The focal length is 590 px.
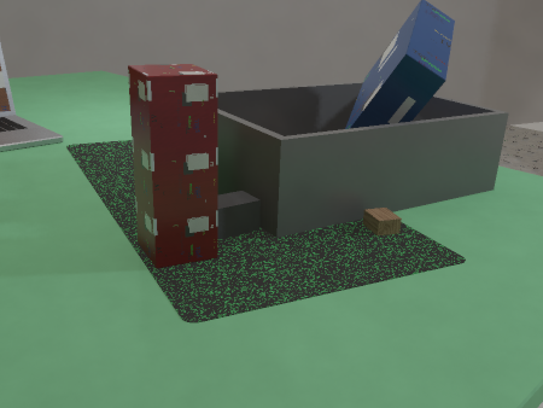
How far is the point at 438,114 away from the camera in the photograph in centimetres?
97.2

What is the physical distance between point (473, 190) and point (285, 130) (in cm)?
32.8

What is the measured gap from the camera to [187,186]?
0.607 m

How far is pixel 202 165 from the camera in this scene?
60.7 centimetres

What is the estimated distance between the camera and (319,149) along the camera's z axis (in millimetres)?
703

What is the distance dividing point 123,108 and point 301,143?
2.622ft

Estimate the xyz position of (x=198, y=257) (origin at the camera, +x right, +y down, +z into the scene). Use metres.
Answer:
(-0.079, 0.058, 0.641)

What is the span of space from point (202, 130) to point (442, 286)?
0.963ft

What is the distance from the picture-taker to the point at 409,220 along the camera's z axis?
2.570ft

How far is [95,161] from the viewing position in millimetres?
977

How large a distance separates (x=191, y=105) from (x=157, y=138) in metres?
0.046

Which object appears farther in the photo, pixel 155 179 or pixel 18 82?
pixel 18 82

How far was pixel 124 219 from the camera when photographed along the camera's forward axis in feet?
2.457

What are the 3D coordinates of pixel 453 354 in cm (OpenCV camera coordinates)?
(15.4, 12.8, 49.5)

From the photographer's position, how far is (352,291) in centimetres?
59.3

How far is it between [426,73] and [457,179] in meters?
0.179

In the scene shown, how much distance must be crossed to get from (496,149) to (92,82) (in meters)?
1.178

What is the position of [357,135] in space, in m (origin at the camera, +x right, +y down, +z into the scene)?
(0.106, -0.083, 0.729)

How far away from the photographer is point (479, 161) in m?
0.874
